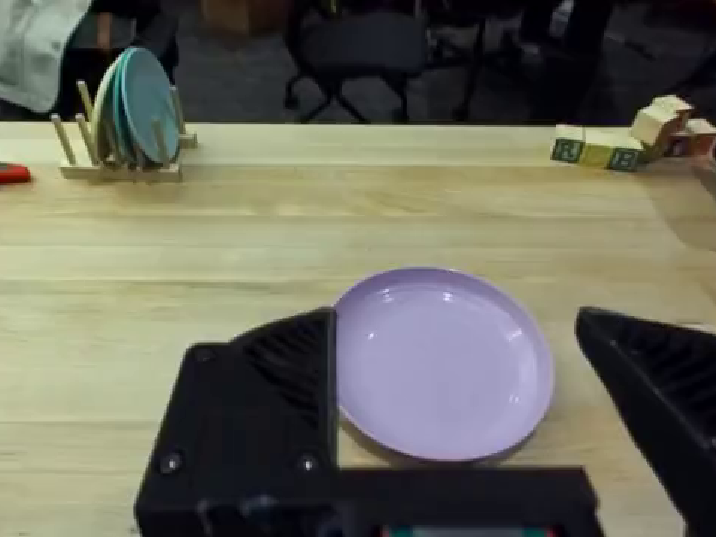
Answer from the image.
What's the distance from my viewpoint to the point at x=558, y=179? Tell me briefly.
Somewhere near 0.612 metres.

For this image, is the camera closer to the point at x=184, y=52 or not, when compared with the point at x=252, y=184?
no

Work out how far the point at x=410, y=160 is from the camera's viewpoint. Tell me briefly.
0.631 metres or so.

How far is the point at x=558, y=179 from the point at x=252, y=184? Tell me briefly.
Just about 0.337 metres.

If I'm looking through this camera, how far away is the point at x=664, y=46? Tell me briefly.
The depth is 3.011 metres.

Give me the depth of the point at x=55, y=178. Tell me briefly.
The depth is 0.584 metres.

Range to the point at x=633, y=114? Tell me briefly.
The depth is 2.479 metres.

